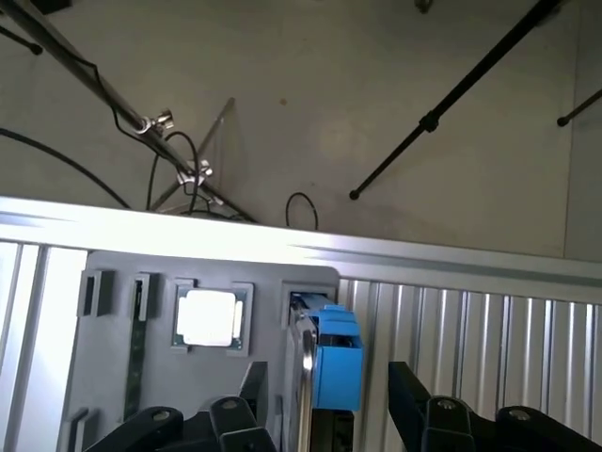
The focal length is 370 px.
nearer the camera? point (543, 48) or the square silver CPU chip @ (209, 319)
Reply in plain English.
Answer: Checking point (543, 48) against the square silver CPU chip @ (209, 319), the one with less depth is the square silver CPU chip @ (209, 319).
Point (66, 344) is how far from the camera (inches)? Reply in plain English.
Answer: From the viewpoint of this photo, point (66, 344) is 11.7 in away.
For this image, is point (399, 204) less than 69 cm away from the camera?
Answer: No.
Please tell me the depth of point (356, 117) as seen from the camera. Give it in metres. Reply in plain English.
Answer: Seen from the camera, point (356, 117) lies at a depth of 1.221 m.
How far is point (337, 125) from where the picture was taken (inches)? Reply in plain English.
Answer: Along the camera's viewing axis, point (337, 125) is 47.7 in out.
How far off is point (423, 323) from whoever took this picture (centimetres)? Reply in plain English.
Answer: Point (423, 323) sits 32.0 cm from the camera.
